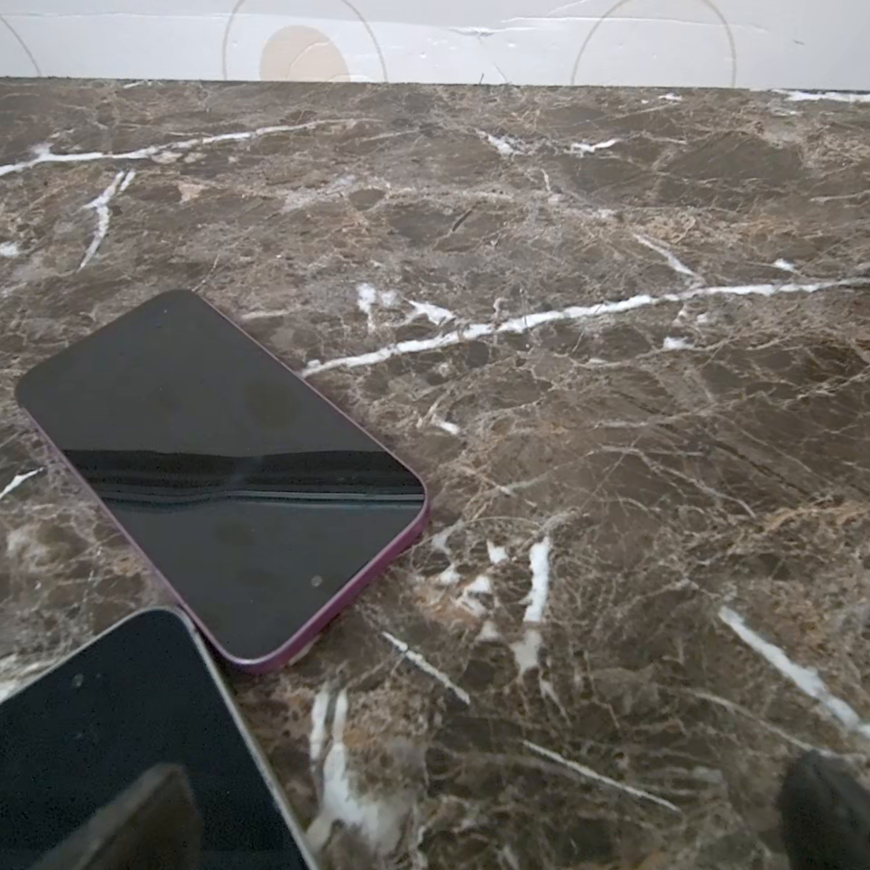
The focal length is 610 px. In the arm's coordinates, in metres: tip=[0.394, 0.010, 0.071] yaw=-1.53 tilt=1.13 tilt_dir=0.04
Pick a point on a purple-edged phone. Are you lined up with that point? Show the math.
Purple-edged phone: at (266, 505)
Going straight down, the gripper lands at: (485, 847)
Offset right in the picture: about -0.066 m
Offset up in the picture: about 0.082 m
Picture right, in the arm's axes = (cos(yaw), sin(yaw)) = (cos(-1.53), sin(-1.53)) = (0.041, -0.999)
Picture up, in the arm's axes = (-sin(yaw), cos(yaw)) = (0.999, 0.041)
Move = offset right * picture right + offset up * picture up = -0.066 * (0.041, -0.999) + 0.082 * (0.999, 0.041) = (0.079, 0.069) m
Target = tip + move = (0.394, 0.010) + (0.079, 0.069) = (0.473, 0.079) m
Distance to move = sqrt(0.079^2 + 0.069^2) = 0.105 m
Lined up (within 0.02 m)? 0.105 >= 0.02, so no
